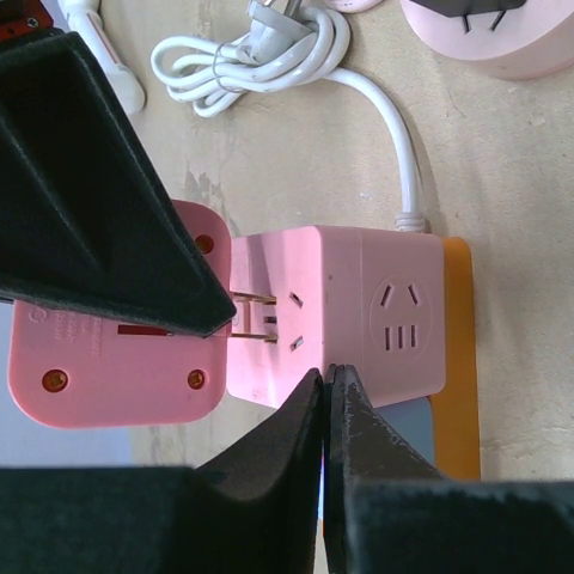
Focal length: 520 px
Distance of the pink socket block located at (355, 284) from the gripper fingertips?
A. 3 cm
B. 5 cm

A

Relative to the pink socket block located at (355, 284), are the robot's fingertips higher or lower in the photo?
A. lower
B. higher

A

